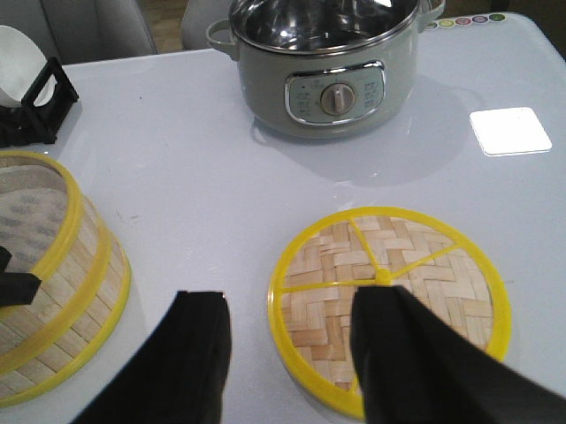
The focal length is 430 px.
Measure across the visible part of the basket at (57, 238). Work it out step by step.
Real size ≈ 19.5 cm
Edge pixels: (65, 170), (65, 378)
Apparent size = 378 - 170 = 208 px
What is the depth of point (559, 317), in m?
0.399
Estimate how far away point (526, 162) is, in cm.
52.4
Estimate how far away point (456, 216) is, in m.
0.486
